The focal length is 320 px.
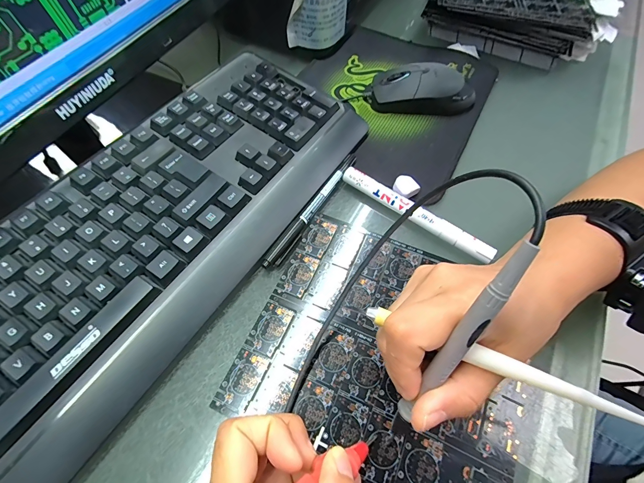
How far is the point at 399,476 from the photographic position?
191mm

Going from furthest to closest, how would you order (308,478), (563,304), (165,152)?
1. (165,152)
2. (563,304)
3. (308,478)

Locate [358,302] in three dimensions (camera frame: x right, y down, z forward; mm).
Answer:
(28, 46, 244)

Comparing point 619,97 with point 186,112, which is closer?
point 186,112

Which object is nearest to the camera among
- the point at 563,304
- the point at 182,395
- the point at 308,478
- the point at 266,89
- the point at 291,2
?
the point at 308,478

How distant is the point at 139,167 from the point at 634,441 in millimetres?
600

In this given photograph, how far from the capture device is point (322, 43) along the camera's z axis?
15.44 inches

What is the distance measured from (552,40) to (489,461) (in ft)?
1.494

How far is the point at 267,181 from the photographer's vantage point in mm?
276

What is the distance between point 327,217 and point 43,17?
0.241 metres

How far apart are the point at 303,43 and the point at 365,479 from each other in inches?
17.01

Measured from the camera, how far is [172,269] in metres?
0.229

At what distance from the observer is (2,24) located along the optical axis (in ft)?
0.663

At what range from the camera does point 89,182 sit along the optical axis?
24.9 cm

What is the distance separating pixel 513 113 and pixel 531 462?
0.346m

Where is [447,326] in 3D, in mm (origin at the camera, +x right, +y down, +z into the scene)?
(58, 39, 150)

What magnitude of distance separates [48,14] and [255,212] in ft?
0.624

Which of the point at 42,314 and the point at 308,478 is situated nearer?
the point at 308,478

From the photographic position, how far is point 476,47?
0.436 m

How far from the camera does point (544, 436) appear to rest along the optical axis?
211 mm

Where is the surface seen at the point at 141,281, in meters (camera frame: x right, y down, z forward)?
(-0.124, 0.027, 0.222)

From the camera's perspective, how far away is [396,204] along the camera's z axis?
284mm

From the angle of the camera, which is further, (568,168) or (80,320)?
(568,168)
